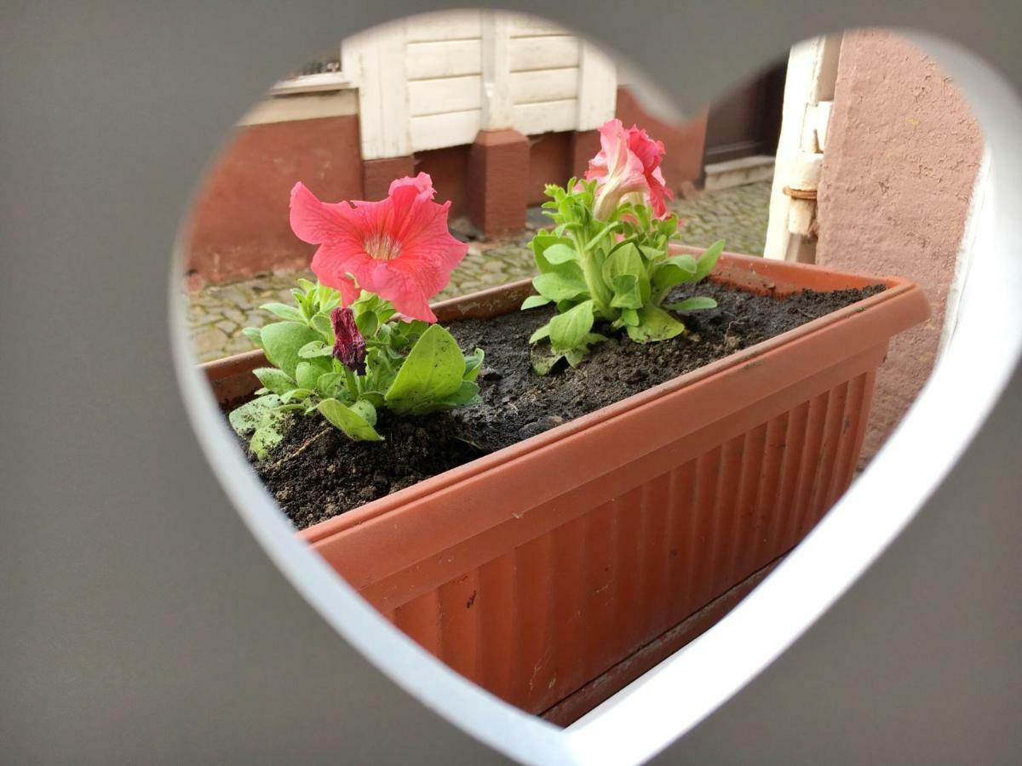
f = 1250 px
**Would the terracotta planter box at [618, 505] go between two walls 350mm apart?
(A) No (B) Yes**
B

**What's your best estimate of how long the petunia plant at [363, 320] is?
(A) 564mm (B) 316mm (C) 177mm (D) 100mm**
C

**What's the depth to the petunia plant at [363, 320]?
(A) 360mm (B) 187mm (C) 694mm**
C

